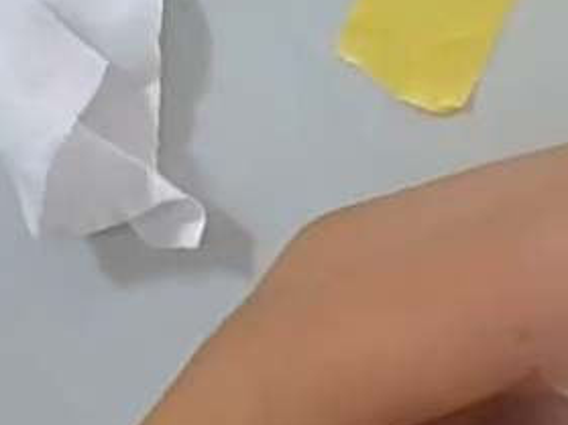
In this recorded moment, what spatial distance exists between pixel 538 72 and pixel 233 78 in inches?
1.67

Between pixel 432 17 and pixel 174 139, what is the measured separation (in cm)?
4.0

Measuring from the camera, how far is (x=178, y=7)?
169 mm

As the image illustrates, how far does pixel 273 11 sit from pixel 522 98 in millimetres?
37

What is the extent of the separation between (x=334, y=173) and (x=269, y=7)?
0.03 m

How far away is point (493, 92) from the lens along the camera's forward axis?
0.550 feet

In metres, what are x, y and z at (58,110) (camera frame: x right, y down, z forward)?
(-0.029, -0.013, 0.154)

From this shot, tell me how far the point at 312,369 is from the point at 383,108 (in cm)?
8.0

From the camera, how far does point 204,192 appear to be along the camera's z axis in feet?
0.56

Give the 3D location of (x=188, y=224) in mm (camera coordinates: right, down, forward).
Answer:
(-13, 2, 166)

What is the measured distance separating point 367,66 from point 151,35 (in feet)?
0.10

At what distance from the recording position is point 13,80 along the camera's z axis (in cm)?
15.3

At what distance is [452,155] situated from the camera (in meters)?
0.17

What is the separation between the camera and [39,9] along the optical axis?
0.521ft

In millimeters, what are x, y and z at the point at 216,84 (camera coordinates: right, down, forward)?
(-10, -18, 170)

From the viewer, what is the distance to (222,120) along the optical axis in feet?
0.56

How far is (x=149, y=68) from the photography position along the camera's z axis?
16.5cm

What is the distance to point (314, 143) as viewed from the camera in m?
0.17
